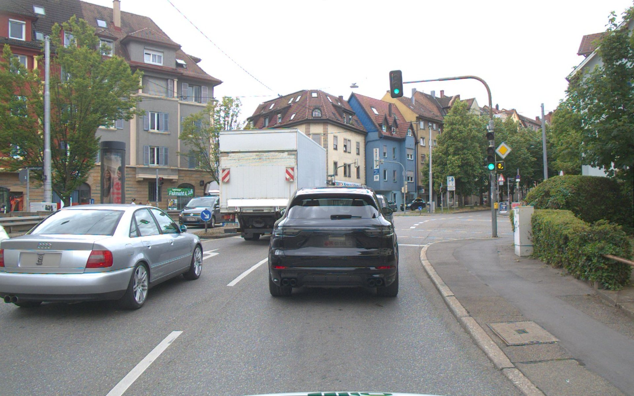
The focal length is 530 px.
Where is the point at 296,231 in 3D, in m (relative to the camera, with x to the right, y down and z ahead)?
(-0.36, 0.48, 7.48)

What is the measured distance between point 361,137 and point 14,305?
71.9 m

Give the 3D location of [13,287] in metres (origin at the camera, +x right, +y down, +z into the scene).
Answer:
(-3.60, 1.03, 6.22)

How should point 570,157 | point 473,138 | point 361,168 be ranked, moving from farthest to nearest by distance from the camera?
point 361,168 > point 473,138 > point 570,157

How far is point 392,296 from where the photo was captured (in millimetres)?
7990

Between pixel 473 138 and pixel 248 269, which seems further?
pixel 473 138

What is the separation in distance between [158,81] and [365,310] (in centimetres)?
5011

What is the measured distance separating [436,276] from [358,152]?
67.0m

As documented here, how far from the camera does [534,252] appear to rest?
1161 centimetres

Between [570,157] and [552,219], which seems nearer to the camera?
[552,219]

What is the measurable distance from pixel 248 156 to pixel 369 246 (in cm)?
995

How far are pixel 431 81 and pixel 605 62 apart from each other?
6702 millimetres

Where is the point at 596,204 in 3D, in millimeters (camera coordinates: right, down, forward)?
(7849, 270, 15267)

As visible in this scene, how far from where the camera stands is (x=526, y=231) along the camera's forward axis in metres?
11.7

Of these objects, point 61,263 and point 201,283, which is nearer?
point 61,263

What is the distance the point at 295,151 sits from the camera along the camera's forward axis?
16.4m

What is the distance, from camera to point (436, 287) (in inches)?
349

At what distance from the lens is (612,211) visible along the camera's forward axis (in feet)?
51.3

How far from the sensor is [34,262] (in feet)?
21.1

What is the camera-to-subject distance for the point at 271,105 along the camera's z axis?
78.6 meters

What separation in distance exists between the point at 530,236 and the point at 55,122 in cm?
2572

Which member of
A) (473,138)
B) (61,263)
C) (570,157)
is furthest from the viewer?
(473,138)

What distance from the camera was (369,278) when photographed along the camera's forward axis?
731 cm
